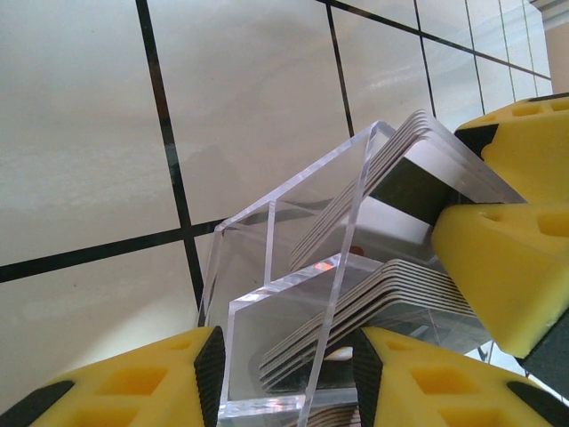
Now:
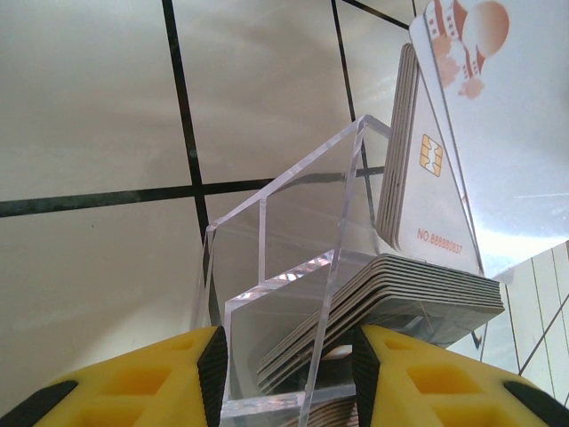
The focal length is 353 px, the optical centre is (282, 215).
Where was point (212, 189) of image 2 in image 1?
[202, 229]
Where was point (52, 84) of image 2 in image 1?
[24, 138]
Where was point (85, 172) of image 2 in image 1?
[65, 228]
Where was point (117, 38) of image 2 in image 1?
[95, 79]
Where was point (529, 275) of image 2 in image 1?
hidden
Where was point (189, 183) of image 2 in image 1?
[178, 226]
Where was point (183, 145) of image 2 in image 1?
[170, 186]
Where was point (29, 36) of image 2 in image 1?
out of view
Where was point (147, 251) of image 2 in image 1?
[135, 303]
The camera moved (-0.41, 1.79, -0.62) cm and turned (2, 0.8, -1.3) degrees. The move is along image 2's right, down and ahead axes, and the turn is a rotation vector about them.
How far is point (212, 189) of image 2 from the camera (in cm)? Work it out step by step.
Same point in image 1: (202, 229)
Lens distortion: small
Without the rotation = (202, 229) rotated by (-2, -0.8, 1.3) degrees = (196, 240)
Shift in y = 240 - 189 = 51 px
Pixels from centre = 240 - 215 = 25 px
Depth = (focal length · move down - pixels from centre · move ahead) / shift = (353 · 1.79 - 25 · (-0.62)) / 51 = (631.87 - (-15.5)) / 51 = 647.37 / 51 = 12.7 cm
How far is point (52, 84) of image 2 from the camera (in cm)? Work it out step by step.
Same point in image 1: (24, 138)
Lens distortion: small
Without the rotation = (24, 138) rotated by (-2, -0.8, 1.3) degrees = (20, 144)
Shift in y = 144 - 84 = 60 px
Pixels from centre = 144 - 215 = -71 px
Depth = (focal length · move down - pixels from centre · move ahead) / shift = (353 · 1.79 - (-71) · (-0.62)) / 60 = (631.87 - 44.02) / 60 = 587.85 / 60 = 9.8 cm
